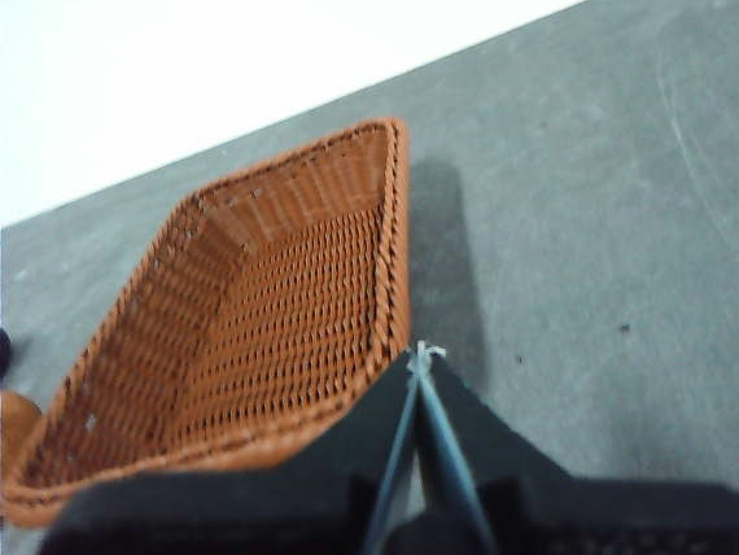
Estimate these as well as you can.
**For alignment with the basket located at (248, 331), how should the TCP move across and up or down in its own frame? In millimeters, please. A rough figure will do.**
left 115 millimetres / down 115 millimetres

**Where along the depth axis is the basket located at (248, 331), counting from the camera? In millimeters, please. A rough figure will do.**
approximately 381 millimetres

